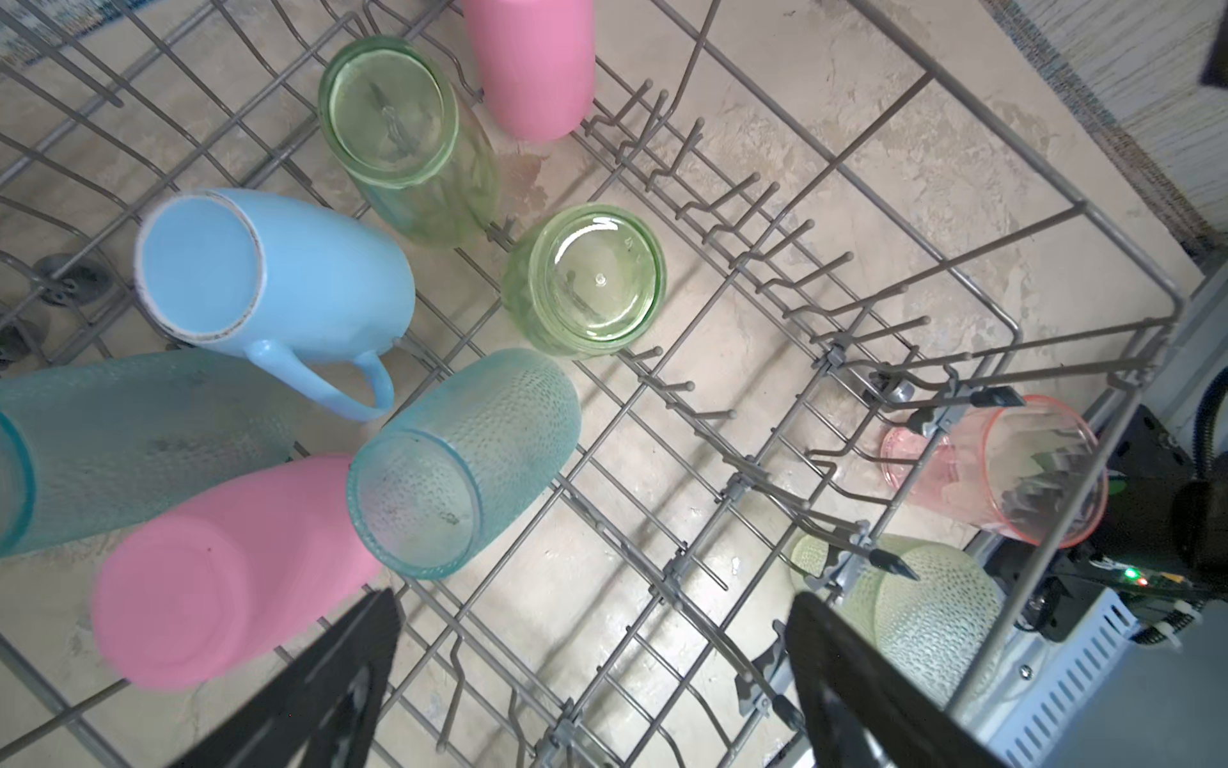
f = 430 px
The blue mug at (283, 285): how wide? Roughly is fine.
Approximately 3 inches
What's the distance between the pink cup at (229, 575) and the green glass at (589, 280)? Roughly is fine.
Approximately 7 inches
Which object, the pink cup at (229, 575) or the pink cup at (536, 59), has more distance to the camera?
The pink cup at (536, 59)
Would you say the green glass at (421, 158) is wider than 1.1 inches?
Yes
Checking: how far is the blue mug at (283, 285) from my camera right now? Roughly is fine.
Approximately 7 inches
